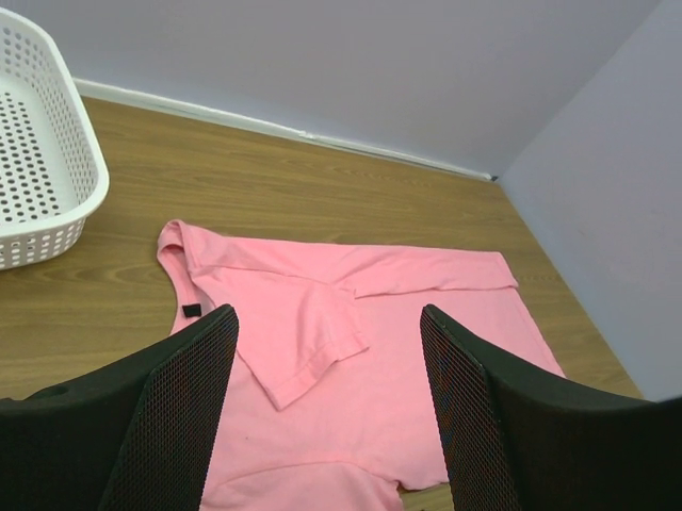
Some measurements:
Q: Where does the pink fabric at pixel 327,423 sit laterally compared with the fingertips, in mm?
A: Left by 12mm.
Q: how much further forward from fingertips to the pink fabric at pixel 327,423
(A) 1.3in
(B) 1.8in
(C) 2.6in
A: C
